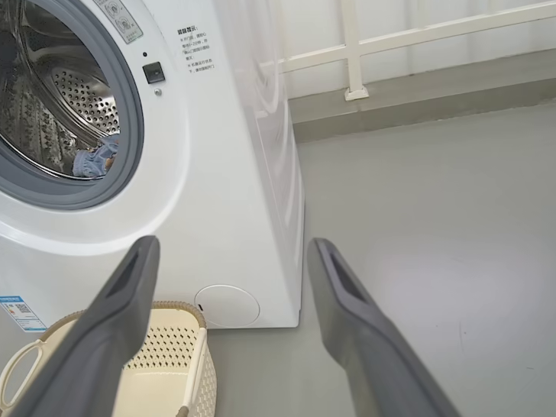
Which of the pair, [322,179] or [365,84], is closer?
[322,179]

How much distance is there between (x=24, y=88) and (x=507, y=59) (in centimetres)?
128.0

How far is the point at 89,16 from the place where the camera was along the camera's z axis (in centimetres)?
35.9

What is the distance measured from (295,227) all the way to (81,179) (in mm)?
366

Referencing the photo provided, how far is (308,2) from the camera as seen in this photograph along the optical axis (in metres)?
1.018

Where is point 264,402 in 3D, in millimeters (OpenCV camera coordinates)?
(-19, 267, 531)

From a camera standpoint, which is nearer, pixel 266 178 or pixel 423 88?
pixel 266 178

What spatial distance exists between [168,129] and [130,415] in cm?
43.0

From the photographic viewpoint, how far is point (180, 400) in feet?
1.826

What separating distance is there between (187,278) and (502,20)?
3.460ft

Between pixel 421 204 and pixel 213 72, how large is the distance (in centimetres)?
60.9

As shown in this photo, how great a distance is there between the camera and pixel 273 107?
1.891 ft

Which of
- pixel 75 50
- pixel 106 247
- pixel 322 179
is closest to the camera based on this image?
pixel 106 247

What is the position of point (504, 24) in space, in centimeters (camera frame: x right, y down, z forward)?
(59.6, -48.6, 103.7)

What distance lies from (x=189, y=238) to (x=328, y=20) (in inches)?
32.51

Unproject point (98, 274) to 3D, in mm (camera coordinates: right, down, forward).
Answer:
(-280, 105, 560)

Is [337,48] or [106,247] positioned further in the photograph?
[337,48]

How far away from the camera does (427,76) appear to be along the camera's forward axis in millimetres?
1171

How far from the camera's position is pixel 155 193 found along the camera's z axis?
1.587 ft

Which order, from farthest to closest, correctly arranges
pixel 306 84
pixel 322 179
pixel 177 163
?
pixel 306 84 > pixel 322 179 > pixel 177 163

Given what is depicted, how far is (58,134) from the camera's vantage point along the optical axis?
0.677 meters

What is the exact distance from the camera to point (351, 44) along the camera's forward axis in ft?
3.428

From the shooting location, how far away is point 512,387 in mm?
498
